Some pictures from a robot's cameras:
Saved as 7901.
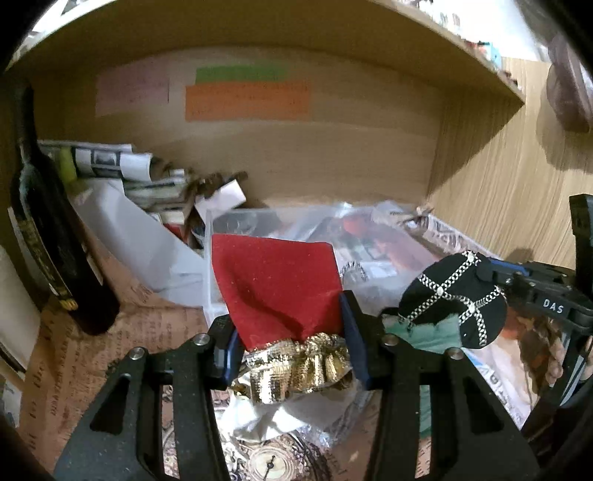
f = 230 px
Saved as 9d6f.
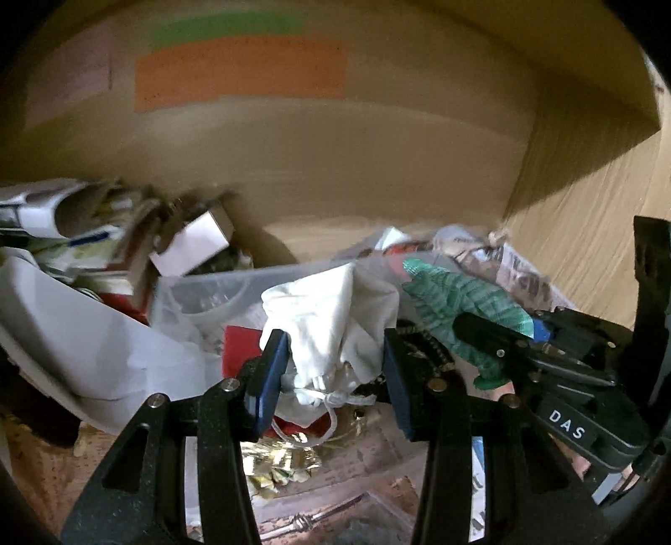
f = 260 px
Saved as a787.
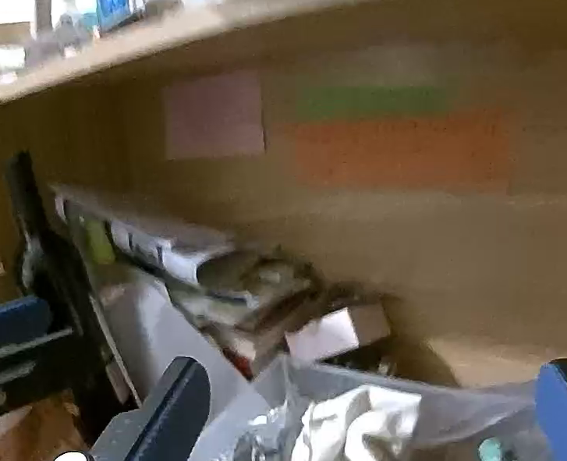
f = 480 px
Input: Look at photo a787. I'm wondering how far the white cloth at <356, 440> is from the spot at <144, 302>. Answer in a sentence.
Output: It comes to 0.235 meters.
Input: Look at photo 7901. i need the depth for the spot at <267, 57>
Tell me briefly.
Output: Estimated at 0.273 meters.
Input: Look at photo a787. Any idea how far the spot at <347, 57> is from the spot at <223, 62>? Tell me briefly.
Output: Approximately 0.116 meters.
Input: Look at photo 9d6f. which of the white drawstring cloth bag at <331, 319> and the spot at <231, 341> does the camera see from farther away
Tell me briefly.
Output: Looks like the spot at <231, 341>.
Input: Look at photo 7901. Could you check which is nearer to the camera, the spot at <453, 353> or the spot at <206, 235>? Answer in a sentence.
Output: That's the spot at <453, 353>.
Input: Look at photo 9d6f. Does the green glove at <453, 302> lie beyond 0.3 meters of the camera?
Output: Nope
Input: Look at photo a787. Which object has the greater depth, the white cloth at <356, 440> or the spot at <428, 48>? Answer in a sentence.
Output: It would be the spot at <428, 48>.
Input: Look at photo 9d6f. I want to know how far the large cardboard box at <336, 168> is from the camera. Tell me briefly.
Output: Roughly 0.263 meters.
